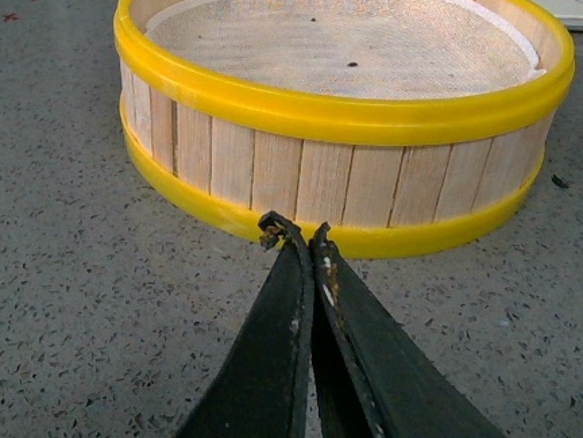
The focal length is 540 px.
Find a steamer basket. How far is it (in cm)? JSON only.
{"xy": [409, 177], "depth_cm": 19.3}
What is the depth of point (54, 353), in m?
0.168
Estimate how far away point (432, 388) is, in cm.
6.4
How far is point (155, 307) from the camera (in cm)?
18.6
